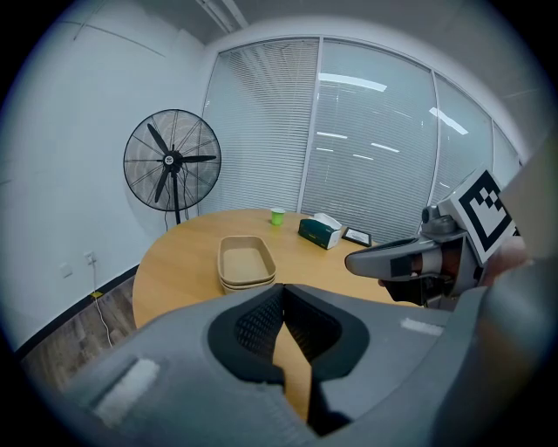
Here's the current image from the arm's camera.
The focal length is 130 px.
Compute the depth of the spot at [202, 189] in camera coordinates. 95.9 centimetres
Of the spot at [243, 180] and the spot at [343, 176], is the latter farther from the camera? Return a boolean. false
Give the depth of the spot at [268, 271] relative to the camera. 30.4 centimetres
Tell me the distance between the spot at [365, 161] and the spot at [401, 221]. 56.2 centimetres
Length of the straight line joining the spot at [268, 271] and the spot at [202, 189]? 96.5 centimetres
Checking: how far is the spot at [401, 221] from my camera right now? 84.6 centimetres
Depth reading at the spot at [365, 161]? 81.3 centimetres
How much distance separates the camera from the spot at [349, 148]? 82.0 centimetres
